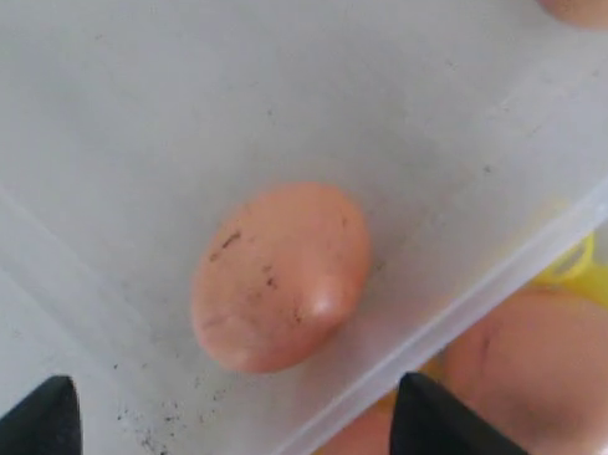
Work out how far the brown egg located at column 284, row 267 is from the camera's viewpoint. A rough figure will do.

15 centimeters.

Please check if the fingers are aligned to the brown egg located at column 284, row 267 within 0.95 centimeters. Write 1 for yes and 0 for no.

0

